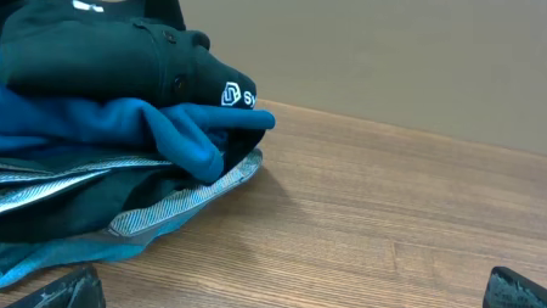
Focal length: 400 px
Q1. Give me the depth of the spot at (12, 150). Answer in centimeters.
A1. 25.3

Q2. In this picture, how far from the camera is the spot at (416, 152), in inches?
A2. 21.4

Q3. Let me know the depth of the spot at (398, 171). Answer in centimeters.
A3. 49.3

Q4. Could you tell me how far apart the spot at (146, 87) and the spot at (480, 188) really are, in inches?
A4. 16.5

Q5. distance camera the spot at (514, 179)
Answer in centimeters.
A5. 52.0

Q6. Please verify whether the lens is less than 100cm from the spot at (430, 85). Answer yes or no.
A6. yes

